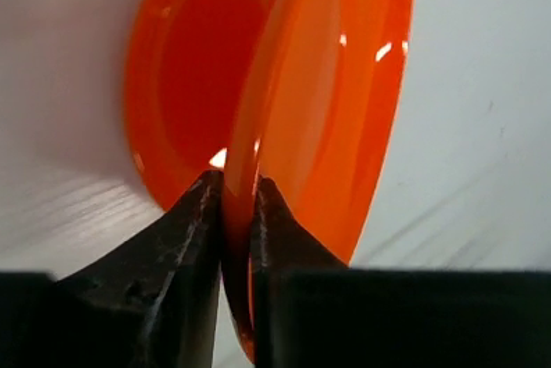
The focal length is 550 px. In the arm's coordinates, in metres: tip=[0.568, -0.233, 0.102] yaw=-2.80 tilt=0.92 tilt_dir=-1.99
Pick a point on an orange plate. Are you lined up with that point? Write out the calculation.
Orange plate: pixel (334, 63)
Where the gripper would land if lowered vertically: (106, 126)
Error right in the image: about 0.079 m
Error up in the image: about 0.021 m
Image right, in the arm's axes = (cos(yaw), sin(yaw)) = (cos(-2.80), sin(-2.80)) = (-0.942, -0.335)
Image up, in the arm's axes = (-sin(yaw), cos(yaw)) = (0.335, -0.942)
Move = error right * image right + error up * image up = 0.079 * (-0.942, -0.335) + 0.021 * (0.335, -0.942) = (-0.067, -0.046) m
New position = tip + move = (0.568, -0.233) + (-0.067, -0.046) = (0.501, -0.279) m
Length of the move = sqrt((-0.067)^2 + (-0.046)^2) = 0.081 m
Lined up (within 0.02 m)? 0.081 >= 0.02, so no
